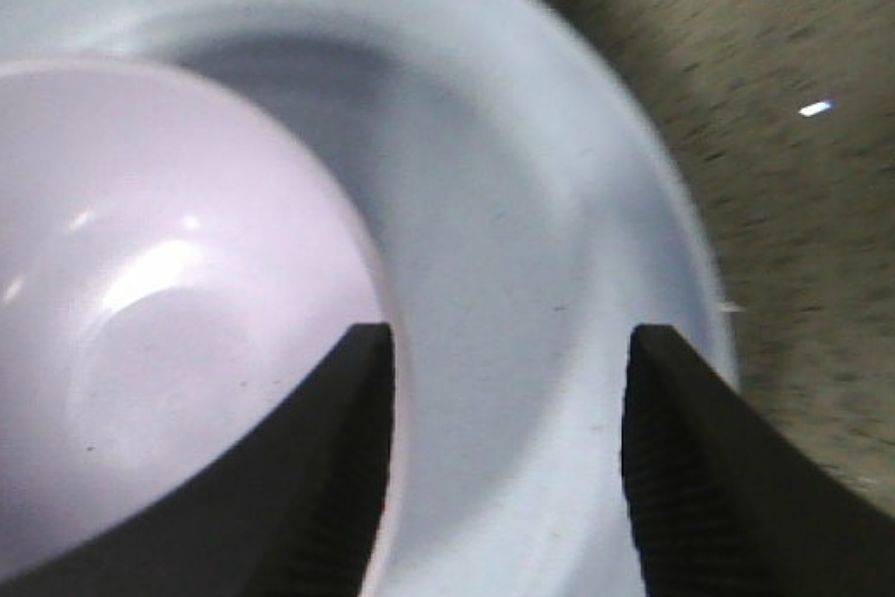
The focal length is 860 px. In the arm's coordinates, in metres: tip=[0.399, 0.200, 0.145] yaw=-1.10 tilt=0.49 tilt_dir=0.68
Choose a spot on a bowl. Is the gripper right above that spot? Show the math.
Bowl: pixel (162, 260)
Spot straight below the gripper: (543, 347)
Offset right in the picture: about -0.088 m
Offset up in the picture: about 0.018 m
Picture right, in the arm's axes = (cos(yaw), sin(yaw)) = (cos(-1.10), sin(-1.10)) = (0.454, -0.891)
Picture up, in the arm's axes = (-sin(yaw), cos(yaw)) = (0.891, 0.454)
Move = offset right * picture right + offset up * picture up = -0.088 * (0.454, -0.891) + 0.018 * (0.891, 0.454) = (-0.024, 0.087) m
Target = tip + move = (0.399, 0.200) + (-0.024, 0.087) = (0.375, 0.287) m
Length of the move = sqrt((-0.024)^2 + 0.087^2) = 0.090 m
Lined up (within 0.02 m)? 0.090 >= 0.02, so no
